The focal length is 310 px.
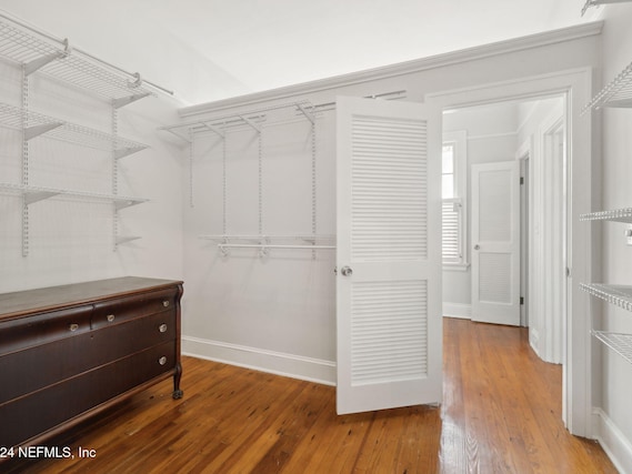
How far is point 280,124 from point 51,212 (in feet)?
5.76

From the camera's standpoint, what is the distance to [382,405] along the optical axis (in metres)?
2.09

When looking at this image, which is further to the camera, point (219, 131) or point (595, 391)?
point (219, 131)

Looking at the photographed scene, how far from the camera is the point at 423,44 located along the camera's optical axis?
2667 mm

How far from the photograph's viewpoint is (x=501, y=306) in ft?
12.9

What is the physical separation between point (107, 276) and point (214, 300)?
900 mm

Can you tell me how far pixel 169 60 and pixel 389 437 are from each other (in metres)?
3.49

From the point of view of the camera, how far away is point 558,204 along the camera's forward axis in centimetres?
274

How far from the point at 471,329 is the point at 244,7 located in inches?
159

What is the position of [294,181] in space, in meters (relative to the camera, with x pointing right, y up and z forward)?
(-0.17, 0.47, 2.68)

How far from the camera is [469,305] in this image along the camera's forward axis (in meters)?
4.25

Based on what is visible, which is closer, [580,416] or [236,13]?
[580,416]

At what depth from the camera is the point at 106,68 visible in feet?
8.11

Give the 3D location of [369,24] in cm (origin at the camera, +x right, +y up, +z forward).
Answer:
(42, 165, 243)

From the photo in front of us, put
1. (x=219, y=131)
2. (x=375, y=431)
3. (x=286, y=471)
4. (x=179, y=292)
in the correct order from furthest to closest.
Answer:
(x=219, y=131)
(x=179, y=292)
(x=375, y=431)
(x=286, y=471)

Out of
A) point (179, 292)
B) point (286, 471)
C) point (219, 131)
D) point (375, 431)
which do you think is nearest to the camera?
point (286, 471)

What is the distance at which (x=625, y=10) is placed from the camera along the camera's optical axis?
5.00ft

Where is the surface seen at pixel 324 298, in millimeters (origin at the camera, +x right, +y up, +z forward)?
(79, -499, 2571)

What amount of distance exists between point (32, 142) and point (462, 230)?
444 cm

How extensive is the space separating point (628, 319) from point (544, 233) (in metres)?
1.49

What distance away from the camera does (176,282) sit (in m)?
2.33

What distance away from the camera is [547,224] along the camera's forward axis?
9.28 ft

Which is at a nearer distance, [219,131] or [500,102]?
[500,102]
